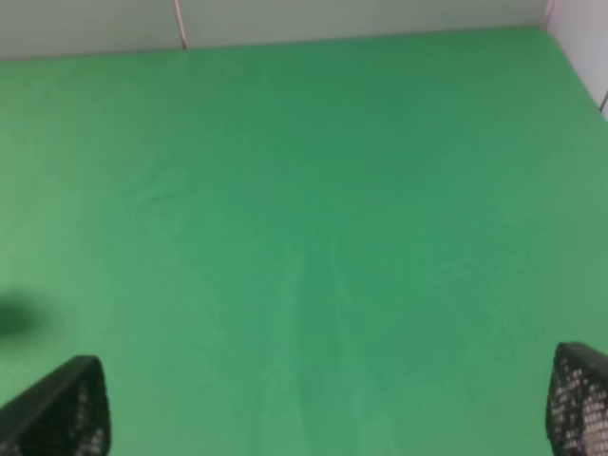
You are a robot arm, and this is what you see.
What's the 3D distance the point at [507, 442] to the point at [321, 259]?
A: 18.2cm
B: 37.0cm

A

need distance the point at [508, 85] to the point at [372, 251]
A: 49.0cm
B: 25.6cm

B

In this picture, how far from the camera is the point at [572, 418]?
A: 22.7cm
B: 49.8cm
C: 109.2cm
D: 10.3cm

D

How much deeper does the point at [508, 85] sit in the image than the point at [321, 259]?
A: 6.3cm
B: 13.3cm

B

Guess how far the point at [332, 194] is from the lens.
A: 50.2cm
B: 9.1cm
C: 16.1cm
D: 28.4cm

A

